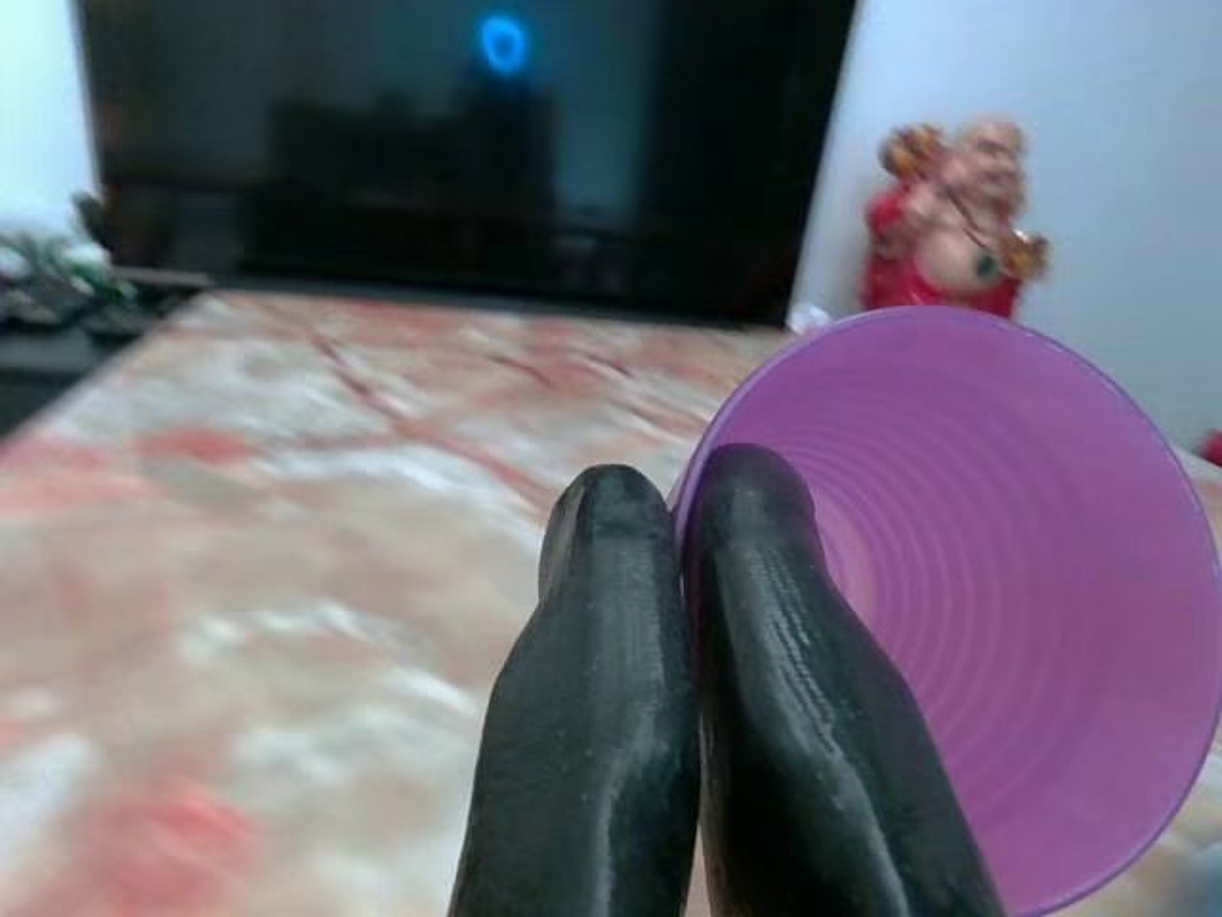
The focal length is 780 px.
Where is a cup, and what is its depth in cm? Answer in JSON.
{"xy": [993, 593], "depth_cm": 13.1}
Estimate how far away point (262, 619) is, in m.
0.317
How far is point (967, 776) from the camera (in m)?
0.119
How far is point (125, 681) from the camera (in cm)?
27.6
